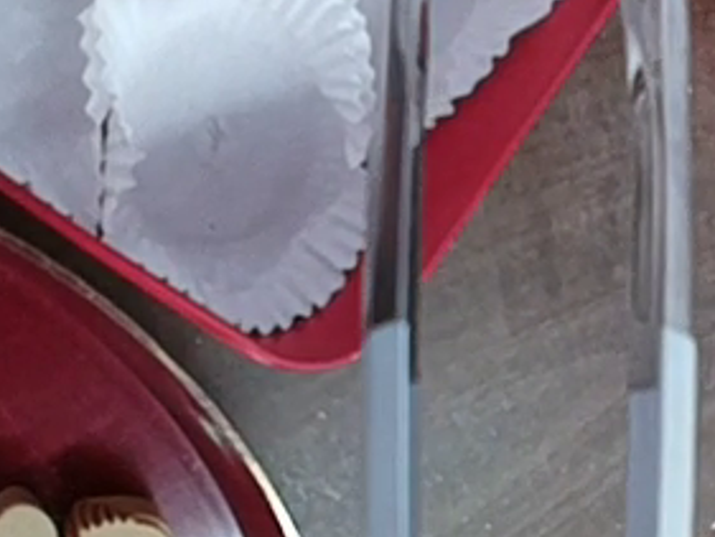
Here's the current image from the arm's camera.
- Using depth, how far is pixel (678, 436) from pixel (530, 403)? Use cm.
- Around 18.6 cm, point to point.
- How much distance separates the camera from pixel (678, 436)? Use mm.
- Close to 72 mm.
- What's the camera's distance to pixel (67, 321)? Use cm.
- 19.2 cm, roughly.
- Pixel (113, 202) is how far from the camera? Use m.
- About 0.167 m.
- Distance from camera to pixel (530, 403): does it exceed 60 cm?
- No
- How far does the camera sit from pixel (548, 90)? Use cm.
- The depth is 17.2 cm.
